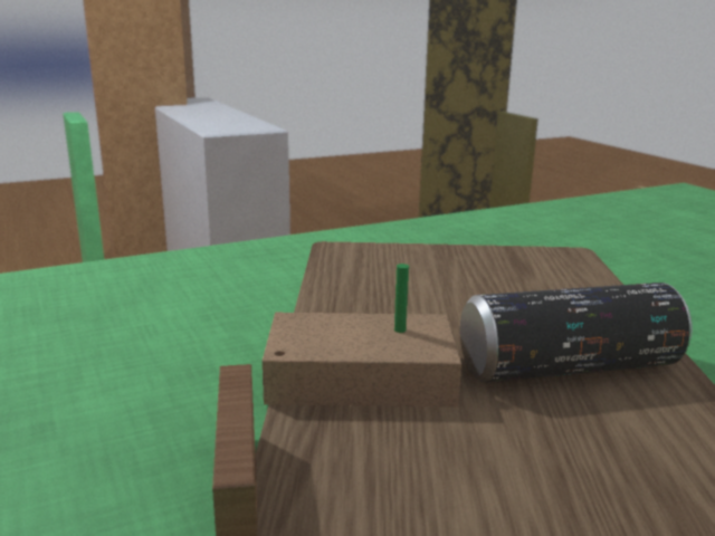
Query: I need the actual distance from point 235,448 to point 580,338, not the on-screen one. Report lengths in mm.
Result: 219 millimetres
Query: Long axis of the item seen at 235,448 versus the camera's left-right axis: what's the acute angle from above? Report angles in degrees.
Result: 81 degrees
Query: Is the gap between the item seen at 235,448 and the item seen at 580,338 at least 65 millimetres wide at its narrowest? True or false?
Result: true
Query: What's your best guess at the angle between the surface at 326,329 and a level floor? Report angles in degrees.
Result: 0 degrees
